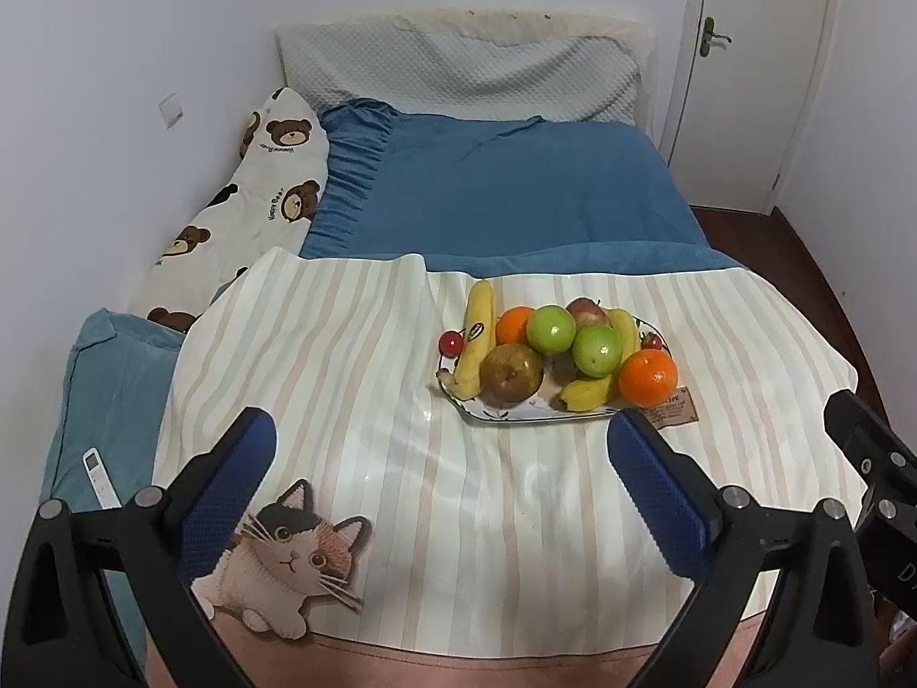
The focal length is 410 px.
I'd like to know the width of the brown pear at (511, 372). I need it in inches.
Somewhere near 2.5 inches.
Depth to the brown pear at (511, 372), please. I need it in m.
Close to 0.376 metres.
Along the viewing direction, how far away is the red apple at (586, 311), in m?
It's about 0.416 metres away.
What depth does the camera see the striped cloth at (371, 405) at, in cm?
The camera is 38.5 centimetres from the striped cloth at (371, 405).
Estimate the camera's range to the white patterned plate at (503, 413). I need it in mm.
It's roughly 384 millimetres from the lens.
